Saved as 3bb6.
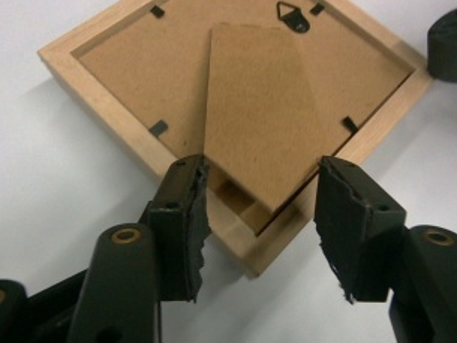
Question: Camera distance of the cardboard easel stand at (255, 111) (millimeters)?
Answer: 114 mm, roughly.

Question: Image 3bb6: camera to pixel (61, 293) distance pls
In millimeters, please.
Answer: 65 mm from the camera.

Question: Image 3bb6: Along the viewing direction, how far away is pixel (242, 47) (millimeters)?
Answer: The camera is 133 mm from pixel (242, 47).

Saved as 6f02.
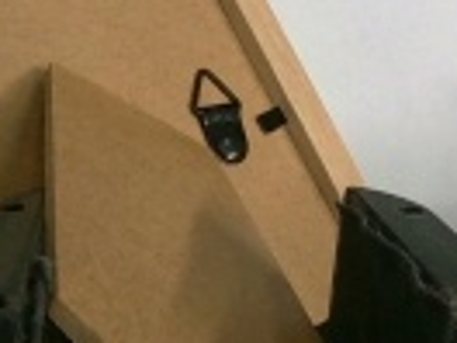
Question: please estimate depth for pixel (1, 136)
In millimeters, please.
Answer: It's about 119 mm away.

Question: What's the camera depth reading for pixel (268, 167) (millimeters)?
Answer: Maybe 151 mm.

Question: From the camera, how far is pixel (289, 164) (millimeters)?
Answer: That's 154 mm.

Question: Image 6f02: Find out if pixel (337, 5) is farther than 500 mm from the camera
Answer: no

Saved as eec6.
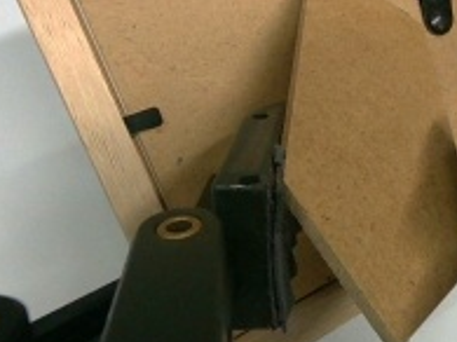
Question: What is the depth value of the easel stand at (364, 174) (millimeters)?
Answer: It's 84 mm away.

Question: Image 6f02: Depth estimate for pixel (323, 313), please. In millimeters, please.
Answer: Roughly 143 mm from the viewpoint.

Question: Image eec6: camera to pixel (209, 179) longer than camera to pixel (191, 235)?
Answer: yes

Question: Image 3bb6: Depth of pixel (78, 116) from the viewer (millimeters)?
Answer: 152 mm.

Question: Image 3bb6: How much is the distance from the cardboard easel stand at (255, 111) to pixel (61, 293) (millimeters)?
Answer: Best guess: 79 mm.

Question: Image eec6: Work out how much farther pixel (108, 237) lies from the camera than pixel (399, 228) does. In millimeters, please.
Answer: 76 mm, approximately.

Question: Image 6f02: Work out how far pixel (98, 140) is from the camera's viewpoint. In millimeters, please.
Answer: Somewhere near 105 mm.

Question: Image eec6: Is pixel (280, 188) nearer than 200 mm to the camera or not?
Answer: yes

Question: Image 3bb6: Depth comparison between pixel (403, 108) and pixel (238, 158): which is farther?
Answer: Pixel (403, 108) is further.

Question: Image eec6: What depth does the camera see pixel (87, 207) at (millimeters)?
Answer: I'd estimate 161 mm.

